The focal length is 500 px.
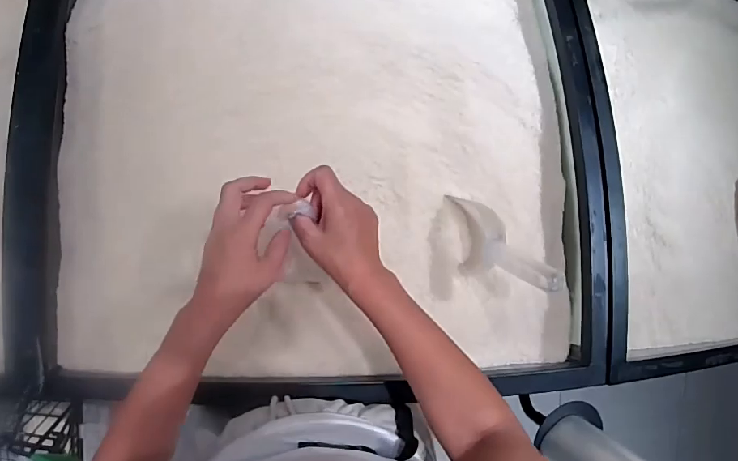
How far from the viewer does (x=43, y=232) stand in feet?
1.852

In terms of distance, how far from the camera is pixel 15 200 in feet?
1.812

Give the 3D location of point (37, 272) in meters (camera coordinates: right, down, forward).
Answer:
(-0.433, 0.051, 0.553)

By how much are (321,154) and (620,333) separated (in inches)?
19.32

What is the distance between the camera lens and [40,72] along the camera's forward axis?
0.584 metres

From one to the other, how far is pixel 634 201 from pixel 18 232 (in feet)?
3.130

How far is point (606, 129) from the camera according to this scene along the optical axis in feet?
2.205

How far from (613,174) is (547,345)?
268mm

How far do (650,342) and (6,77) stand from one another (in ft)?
3.684

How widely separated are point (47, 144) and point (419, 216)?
53.7 cm

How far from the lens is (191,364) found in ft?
1.357

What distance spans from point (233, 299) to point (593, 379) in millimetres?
498

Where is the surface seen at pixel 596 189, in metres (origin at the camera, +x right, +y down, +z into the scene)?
(0.327, -0.062, 0.660)

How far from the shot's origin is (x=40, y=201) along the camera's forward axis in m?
0.566

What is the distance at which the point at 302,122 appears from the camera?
64.4 cm

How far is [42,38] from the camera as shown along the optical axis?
1.942ft

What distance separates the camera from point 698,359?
0.651 m

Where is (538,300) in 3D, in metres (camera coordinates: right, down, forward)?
(0.255, 0.098, 0.710)
